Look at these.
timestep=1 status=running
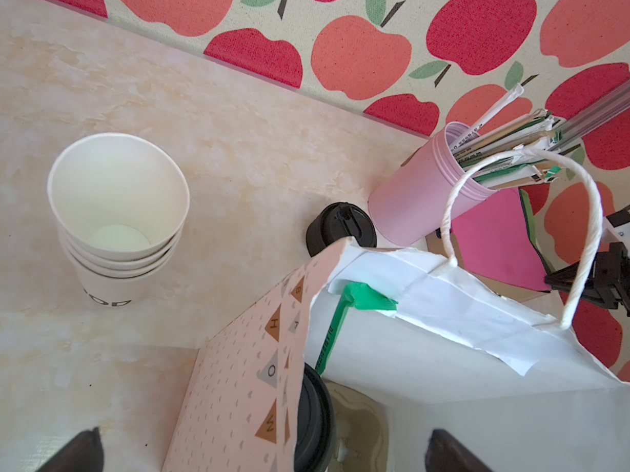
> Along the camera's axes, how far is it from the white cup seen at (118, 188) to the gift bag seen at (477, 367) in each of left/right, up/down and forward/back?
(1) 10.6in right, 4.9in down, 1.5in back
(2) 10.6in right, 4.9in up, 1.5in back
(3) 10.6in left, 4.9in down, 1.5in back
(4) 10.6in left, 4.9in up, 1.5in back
1
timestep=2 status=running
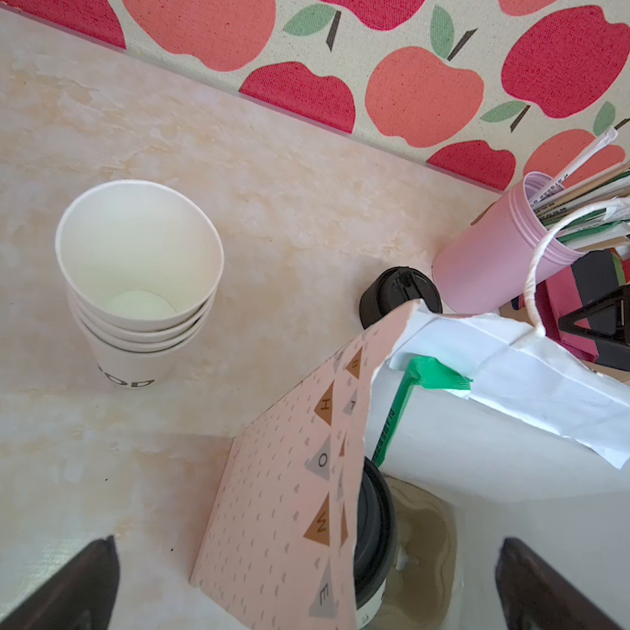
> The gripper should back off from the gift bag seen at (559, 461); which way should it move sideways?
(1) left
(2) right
1
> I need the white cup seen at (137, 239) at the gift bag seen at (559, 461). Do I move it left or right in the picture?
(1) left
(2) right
2
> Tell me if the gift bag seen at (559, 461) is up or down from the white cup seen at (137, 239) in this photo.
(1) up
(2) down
2
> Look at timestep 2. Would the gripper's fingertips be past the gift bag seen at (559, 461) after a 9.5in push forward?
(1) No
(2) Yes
2
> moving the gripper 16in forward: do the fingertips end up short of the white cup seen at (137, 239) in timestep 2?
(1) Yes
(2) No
2
